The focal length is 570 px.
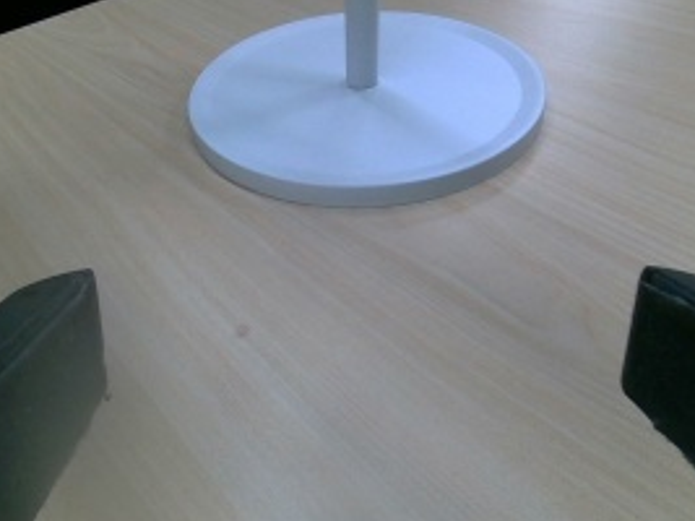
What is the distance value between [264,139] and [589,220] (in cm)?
16.5

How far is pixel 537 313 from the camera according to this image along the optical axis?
0.224 metres

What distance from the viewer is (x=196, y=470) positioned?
7.15 inches

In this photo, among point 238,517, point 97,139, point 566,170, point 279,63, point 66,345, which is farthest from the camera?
point 279,63

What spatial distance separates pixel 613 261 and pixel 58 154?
296 mm

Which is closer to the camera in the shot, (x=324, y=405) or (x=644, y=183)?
(x=324, y=405)

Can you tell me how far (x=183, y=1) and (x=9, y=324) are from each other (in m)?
0.484

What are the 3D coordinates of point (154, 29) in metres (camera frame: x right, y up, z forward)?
(-0.155, 0.185, 0.441)

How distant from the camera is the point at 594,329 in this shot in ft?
0.717

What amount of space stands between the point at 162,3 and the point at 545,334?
1.432 ft

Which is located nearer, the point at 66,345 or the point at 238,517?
the point at 66,345

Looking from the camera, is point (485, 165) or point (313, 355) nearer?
point (313, 355)

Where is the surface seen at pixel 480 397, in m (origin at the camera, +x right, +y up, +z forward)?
(0.045, -0.047, 0.199)

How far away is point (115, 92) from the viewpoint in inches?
14.60

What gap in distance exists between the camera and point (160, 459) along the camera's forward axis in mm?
184

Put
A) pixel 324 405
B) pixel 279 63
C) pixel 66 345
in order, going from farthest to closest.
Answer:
pixel 279 63
pixel 324 405
pixel 66 345

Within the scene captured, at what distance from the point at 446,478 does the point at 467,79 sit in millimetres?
238

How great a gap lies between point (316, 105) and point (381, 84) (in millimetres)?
42

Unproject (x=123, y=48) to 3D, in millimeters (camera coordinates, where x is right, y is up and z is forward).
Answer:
(-172, 163, 420)

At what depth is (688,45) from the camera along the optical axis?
14.91 inches

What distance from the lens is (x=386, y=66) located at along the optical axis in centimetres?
35.3

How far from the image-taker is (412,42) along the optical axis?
373mm

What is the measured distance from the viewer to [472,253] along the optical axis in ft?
0.816
